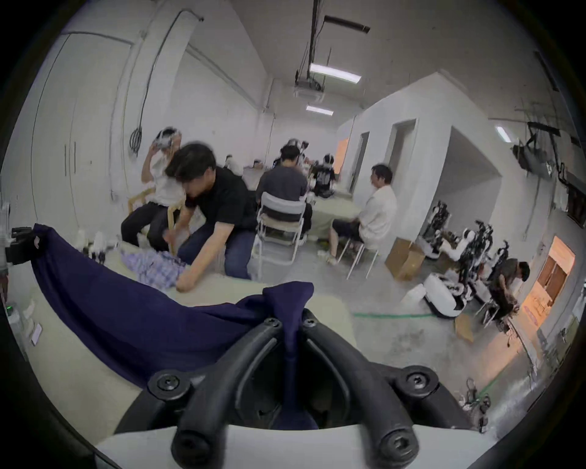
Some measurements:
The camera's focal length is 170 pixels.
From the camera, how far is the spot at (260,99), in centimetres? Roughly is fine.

649

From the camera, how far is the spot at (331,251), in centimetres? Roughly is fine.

204

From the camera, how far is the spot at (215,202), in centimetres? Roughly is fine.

90

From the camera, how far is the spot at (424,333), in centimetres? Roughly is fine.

123

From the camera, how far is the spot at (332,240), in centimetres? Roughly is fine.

199

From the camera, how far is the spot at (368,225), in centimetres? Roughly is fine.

159

